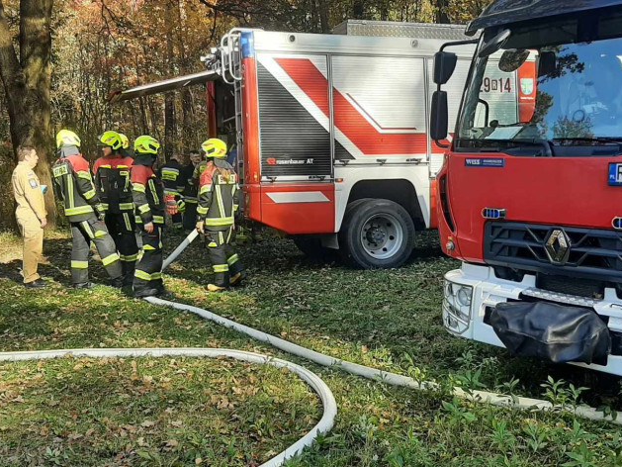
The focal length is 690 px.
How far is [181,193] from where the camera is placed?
40.5 ft

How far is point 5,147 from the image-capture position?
15901 mm

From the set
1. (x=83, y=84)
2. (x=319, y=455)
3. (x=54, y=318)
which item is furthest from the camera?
(x=83, y=84)

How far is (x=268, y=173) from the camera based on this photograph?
316 inches

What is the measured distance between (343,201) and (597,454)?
5411 millimetres

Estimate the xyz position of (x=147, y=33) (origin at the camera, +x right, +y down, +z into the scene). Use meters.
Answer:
(-4.71, -5.78, 19.86)

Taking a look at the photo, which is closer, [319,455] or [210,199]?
[319,455]

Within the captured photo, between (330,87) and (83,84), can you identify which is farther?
(83,84)

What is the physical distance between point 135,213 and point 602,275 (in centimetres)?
556

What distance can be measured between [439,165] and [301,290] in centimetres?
252

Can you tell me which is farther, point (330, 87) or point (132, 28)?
point (132, 28)

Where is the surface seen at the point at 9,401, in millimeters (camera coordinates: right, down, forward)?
(-1847, 1026, 4210)

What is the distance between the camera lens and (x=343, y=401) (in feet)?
13.2

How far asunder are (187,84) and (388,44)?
3.05 meters

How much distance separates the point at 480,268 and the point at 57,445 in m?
2.63

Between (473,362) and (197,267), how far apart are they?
525cm

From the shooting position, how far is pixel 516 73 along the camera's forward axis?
424 centimetres

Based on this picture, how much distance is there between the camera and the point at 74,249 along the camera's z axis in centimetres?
791

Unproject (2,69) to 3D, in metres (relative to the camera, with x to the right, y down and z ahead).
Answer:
(-5.16, -2.74, 11.49)

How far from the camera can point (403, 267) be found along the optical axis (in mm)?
8806

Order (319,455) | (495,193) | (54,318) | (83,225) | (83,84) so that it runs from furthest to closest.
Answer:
(83,84) → (83,225) → (54,318) → (495,193) → (319,455)

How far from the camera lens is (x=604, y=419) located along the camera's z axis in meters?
3.56

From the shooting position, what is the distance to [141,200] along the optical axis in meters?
7.43
